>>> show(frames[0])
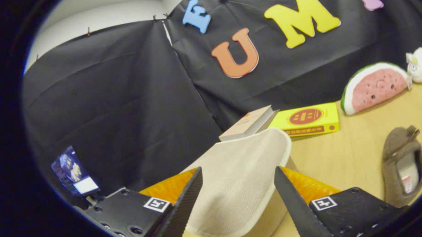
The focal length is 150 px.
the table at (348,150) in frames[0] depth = 0.237 m
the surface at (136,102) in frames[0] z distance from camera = 0.940 m
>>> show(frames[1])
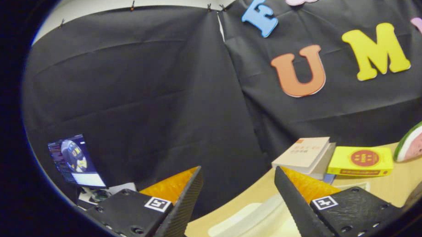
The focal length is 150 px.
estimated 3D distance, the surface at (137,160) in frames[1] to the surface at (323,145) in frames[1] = 0.965 m
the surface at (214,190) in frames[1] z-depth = 0.919 m
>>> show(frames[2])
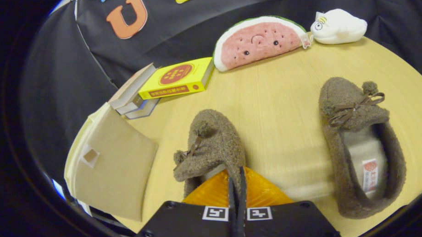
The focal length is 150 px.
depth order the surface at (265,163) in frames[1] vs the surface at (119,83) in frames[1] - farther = The surface at (265,163) in frames[1]
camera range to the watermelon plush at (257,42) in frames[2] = 0.337 m
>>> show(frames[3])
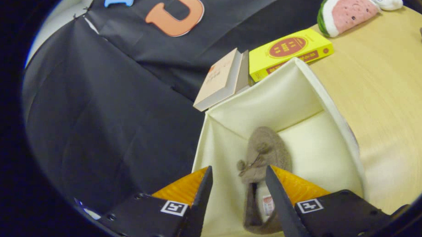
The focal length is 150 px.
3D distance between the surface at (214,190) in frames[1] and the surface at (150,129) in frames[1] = 0.624 m
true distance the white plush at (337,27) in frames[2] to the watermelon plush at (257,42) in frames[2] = 0.255 m
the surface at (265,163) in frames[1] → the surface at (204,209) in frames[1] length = 0.649 m
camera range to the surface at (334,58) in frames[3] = 0.260 m
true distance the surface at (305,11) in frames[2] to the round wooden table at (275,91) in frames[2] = 0.570 m
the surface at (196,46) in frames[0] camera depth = 1.015 m
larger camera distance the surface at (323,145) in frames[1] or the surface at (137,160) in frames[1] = The surface at (137,160) in frames[1]
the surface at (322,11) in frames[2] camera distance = 0.343 m
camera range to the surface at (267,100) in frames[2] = 0.272 m
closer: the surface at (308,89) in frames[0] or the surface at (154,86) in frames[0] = The surface at (308,89) in frames[0]
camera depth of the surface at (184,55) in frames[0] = 1.086 m
